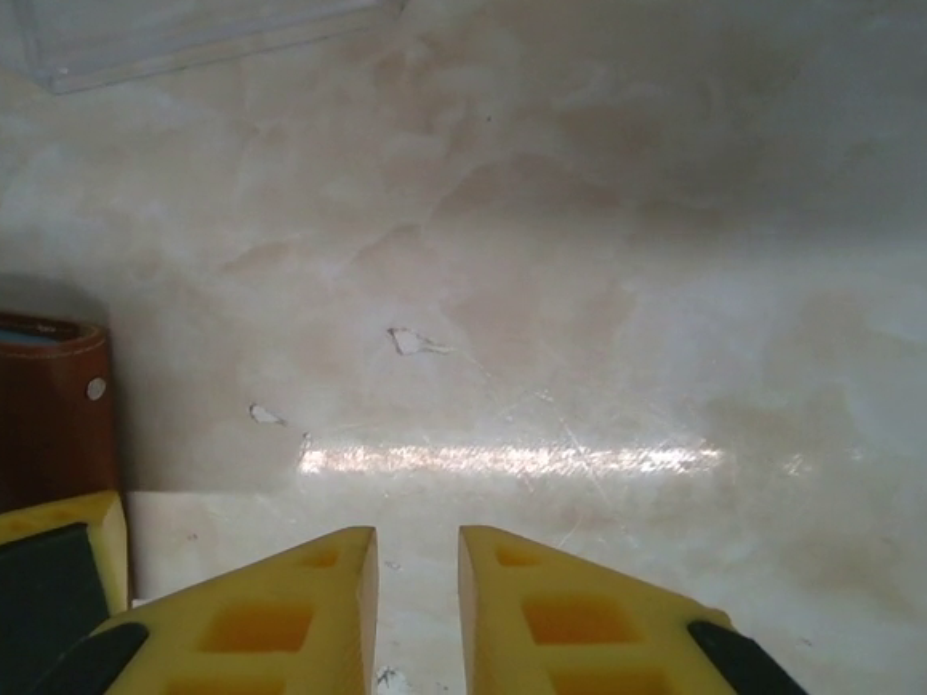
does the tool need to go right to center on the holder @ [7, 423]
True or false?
False
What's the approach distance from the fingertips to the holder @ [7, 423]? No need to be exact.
Approximately 3 inches
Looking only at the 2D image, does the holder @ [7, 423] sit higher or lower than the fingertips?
Higher
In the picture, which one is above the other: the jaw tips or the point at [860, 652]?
The jaw tips
